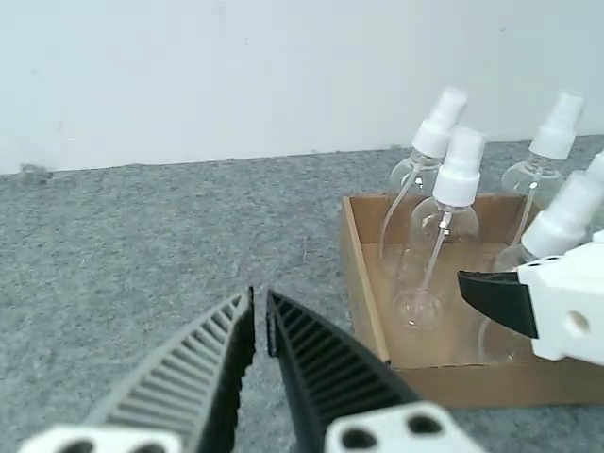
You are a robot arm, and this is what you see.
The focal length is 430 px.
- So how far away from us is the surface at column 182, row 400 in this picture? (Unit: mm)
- Approx. 85 millimetres
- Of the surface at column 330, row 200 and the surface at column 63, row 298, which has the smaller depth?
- The surface at column 63, row 298
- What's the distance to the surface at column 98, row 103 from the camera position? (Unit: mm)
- Approx. 475 millimetres
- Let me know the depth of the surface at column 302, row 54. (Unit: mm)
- Approx. 464 millimetres
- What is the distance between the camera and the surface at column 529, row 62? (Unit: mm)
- Approx. 502 millimetres
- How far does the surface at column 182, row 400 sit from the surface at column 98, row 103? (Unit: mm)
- Approx. 473 millimetres
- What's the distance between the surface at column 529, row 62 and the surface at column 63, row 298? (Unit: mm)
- Approx. 551 millimetres
